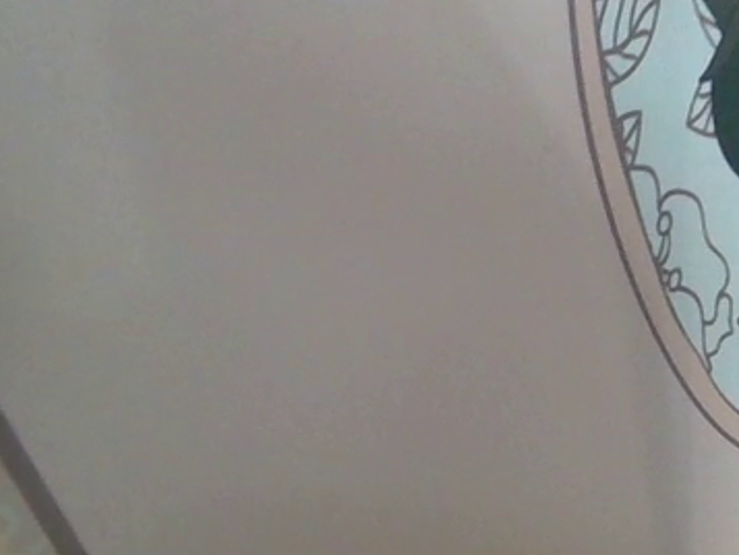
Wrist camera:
In the comparison between pixel 268,160 and pixel 636,431, the closer to the camera is pixel 268,160.
Pixel 338,529 has a depth from the camera of 2.7 in.
Relative to the camera, pixel 659,394 sits at a depth of 3.5 in.
The distance between the lens and pixel 559,398 is 3.2 in.
The vector from pixel 338,529 to pixel 711,247 has a length of 2.1 in.
In this image, the depth of pixel 586,516 is roughly 3.3 in.
